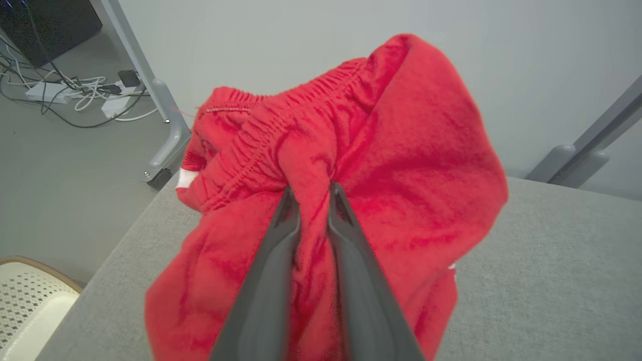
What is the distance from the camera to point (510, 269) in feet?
0.634

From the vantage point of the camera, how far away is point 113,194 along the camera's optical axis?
645 mm

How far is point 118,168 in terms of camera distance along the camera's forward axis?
696mm

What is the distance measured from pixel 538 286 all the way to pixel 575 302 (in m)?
0.028

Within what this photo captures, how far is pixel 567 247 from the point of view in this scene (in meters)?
0.206

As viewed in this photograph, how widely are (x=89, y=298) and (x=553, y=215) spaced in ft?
1.374

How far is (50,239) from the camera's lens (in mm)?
570

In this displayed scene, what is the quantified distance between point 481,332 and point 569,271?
101 millimetres

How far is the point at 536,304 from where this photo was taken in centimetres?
17.7

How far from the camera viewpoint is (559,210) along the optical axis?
0.773 ft

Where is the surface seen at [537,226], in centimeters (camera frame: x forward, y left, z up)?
(22.2, -20.2, -4.9)

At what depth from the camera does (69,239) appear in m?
0.572

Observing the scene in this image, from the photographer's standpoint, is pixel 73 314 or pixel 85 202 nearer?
pixel 73 314

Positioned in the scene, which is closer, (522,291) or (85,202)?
(522,291)

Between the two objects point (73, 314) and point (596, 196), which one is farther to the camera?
point (596, 196)

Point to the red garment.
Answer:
[402,150]

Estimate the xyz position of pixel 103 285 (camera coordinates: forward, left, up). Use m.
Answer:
(0.194, 0.178, -0.091)
